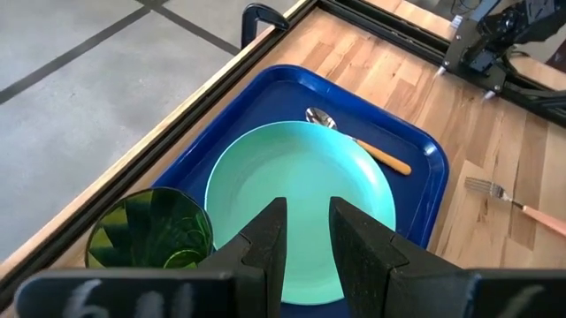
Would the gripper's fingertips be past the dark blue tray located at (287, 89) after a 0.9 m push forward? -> Yep
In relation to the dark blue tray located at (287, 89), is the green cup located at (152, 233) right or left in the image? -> Left
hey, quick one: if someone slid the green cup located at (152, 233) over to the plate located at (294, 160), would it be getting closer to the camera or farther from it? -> Farther
